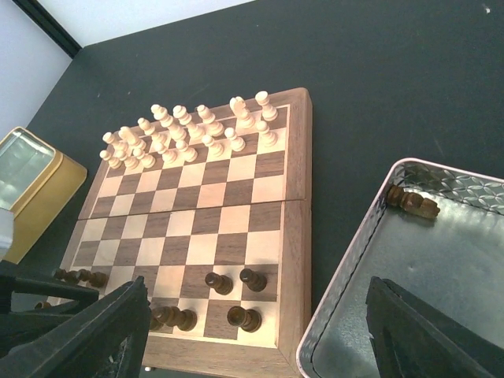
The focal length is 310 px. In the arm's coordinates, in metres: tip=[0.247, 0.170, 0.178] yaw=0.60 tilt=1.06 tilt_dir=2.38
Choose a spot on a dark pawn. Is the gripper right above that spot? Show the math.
Dark pawn: at (221, 283)
Spot straight below the gripper: (338, 348)
Gap right in the image ≈ -0.080 m
Gap up in the image ≈ 0.046 m
Image right, in the arm's axes = (cos(yaw), sin(yaw)) = (cos(0.60), sin(0.60)) = (0.825, 0.565)
Image up, in the arm's axes = (-sin(yaw), cos(yaw)) = (-0.565, 0.825)
Move = gap right * image right + gap up * image up = -0.080 * (0.825, 0.565) + 0.046 * (-0.565, 0.825) = (-0.092, -0.007) m
Target = tip + move = (0.247, 0.170) + (-0.092, -0.007) = (0.155, 0.163) m
Distance to move = sqrt((-0.092)^2 + (-0.007)^2) = 0.092 m
Lined up (within 0.02 m)? 0.092 >= 0.02, so no
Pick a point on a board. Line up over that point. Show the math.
Board: at (176, 222)
Spot straight below the gripper: (338, 348)
Gap right in the image ≈ -0.144 m
Gap up in the image ≈ 0.119 m
Image right, in the arm's axes = (cos(yaw), sin(yaw)) = (cos(0.60), sin(0.60)) = (0.825, 0.565)
Image up, in the arm's axes = (-sin(yaw), cos(yaw)) = (-0.565, 0.825)
Move = gap right * image right + gap up * image up = -0.144 * (0.825, 0.565) + 0.119 * (-0.565, 0.825) = (-0.186, 0.017) m
Target = tip + move = (0.247, 0.170) + (-0.186, 0.017) = (0.061, 0.187) m
Distance to move = sqrt((-0.186)^2 + 0.017^2) = 0.187 m
Lined up to begin with (within 0.02 m)? 0.187 >= 0.02, so no
